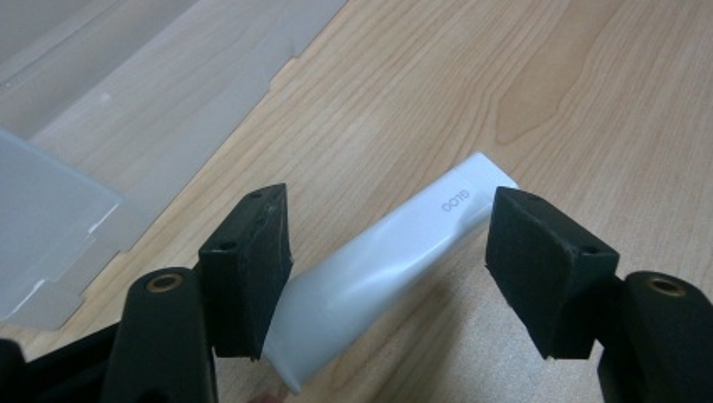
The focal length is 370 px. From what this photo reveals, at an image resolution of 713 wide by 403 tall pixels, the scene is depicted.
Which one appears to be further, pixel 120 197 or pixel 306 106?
pixel 306 106

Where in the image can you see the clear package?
(126, 109)

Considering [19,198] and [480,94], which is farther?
[480,94]

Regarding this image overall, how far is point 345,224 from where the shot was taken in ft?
0.423

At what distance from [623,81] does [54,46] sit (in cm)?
23.8

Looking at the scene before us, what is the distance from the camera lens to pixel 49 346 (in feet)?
0.358

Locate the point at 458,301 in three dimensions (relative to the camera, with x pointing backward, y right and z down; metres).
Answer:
(-0.116, 0.032, 0.032)

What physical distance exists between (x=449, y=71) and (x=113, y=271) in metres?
0.155

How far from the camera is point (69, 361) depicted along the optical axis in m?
0.060

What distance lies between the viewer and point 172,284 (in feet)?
0.220

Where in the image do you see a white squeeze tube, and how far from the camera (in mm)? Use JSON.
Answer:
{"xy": [396, 244], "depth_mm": 104}

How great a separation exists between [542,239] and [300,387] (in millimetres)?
67

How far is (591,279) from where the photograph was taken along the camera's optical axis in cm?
6.7

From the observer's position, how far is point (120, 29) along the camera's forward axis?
6.27 inches

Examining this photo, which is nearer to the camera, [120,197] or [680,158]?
[120,197]

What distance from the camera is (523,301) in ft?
0.271

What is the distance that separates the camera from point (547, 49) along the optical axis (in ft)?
0.568

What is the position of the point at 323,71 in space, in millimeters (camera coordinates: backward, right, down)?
(-165, -15, -59)

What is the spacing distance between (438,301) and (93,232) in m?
0.105
